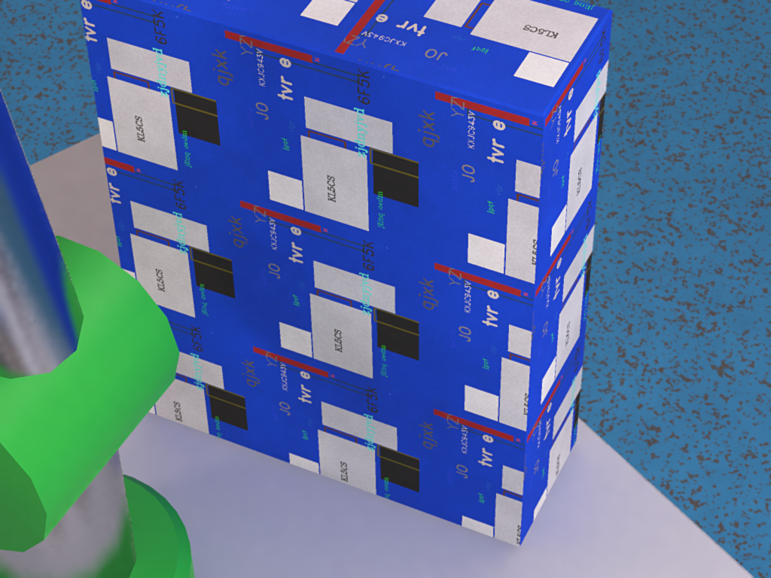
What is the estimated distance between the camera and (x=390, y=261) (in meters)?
0.638

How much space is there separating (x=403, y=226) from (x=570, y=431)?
14.4 centimetres

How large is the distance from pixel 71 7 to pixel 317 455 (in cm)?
134.7

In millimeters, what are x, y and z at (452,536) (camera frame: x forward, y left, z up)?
(715, -24, -90)

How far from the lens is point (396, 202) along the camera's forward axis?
618 millimetres

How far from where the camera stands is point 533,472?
69.4cm

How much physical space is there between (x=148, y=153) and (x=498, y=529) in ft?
0.608

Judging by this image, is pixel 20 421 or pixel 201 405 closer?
pixel 20 421

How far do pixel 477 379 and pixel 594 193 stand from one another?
7.3 centimetres

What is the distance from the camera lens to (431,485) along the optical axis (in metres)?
0.709

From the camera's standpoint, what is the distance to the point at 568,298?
66.4 centimetres

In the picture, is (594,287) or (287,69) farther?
(594,287)

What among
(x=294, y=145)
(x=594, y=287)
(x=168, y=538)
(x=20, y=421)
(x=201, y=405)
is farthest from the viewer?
(x=594, y=287)

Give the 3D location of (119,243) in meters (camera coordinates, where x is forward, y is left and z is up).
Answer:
(0.696, 0.094, 0.016)

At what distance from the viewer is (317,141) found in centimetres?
61.5

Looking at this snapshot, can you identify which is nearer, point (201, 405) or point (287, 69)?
point (287, 69)

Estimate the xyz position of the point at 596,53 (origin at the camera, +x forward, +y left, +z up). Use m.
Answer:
(0.600, -0.064, 0.072)

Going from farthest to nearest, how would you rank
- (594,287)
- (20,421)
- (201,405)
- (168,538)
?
1. (594,287)
2. (201,405)
3. (168,538)
4. (20,421)

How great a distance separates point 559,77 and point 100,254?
14.9cm

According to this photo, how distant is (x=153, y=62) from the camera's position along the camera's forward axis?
62.5 centimetres

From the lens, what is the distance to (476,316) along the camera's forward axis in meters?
0.637

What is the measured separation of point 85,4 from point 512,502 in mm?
228

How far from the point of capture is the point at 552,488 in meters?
0.730
